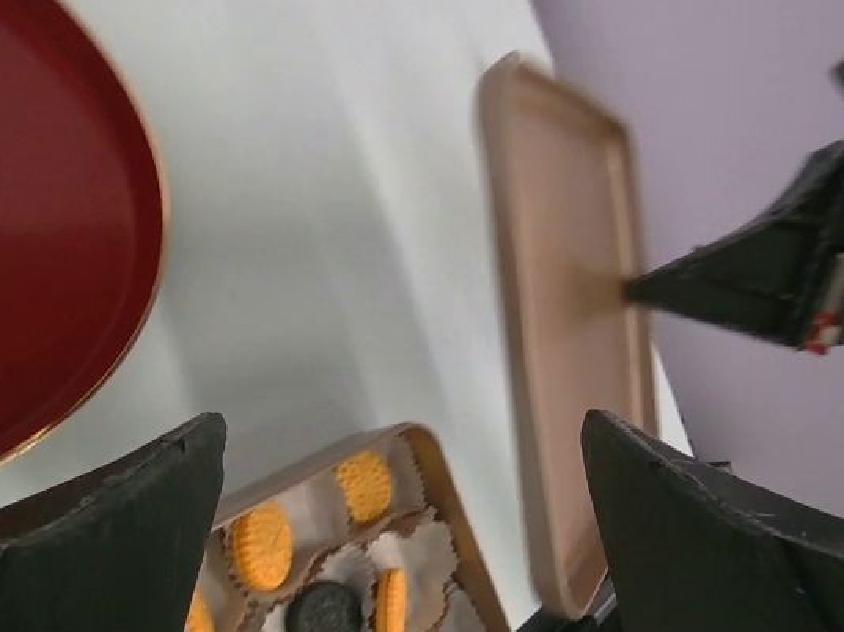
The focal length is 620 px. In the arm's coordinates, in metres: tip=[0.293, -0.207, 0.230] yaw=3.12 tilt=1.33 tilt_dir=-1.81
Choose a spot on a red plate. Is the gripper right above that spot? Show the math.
Red plate: pixel (35, 206)
Spot straight below the gripper: (120, 510)
Error right in the picture ≈ -0.067 m
Error up in the picture ≈ 0.146 m
Picture right, in the arm's axes = (cos(yaw), sin(yaw)) = (cos(3.12), sin(3.12)) = (-1.000, 0.022)
Picture up, in the arm's axes = (-sin(yaw), cos(yaw)) = (-0.022, -1.000)
Move = error right × picture right + error up × picture up = -0.067 × (-1.000, 0.022) + 0.146 × (-0.022, -1.000) = (0.064, -0.147) m
Target = tip + move = (0.293, -0.207) + (0.064, -0.147) = (0.357, -0.354) m
Distance to move = √(0.064² + (-0.147)²) = 0.160 m
Lined up (within 0.02 m)? 0.160 ≥ 0.02, so no
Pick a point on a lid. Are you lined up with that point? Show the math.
Lid: pixel (558, 151)
Spot straight below the gripper: (120, 510)
Error right in the picture ≈ 0.090 m
Error up in the picture ≈ 0.133 m
Picture right, in the arm's axes = (cos(yaw), sin(yaw)) = (cos(3.12), sin(3.12)) = (-1.000, 0.022)
Picture up, in the arm's axes = (-sin(yaw), cos(yaw)) = (-0.022, -1.000)
Move = error right × picture right + error up × picture up = 0.090 × (-1.000, 0.022) + 0.133 × (-0.022, -1.000) = (-0.093, -0.131) m
Target = tip + move = (0.293, -0.207) + (-0.093, -0.131) = (0.200, -0.338) m
Distance to move = √((-0.093)² + (-0.131)²) = 0.161 m
Lined up (within 0.02 m)? 0.161 ≥ 0.02, so no
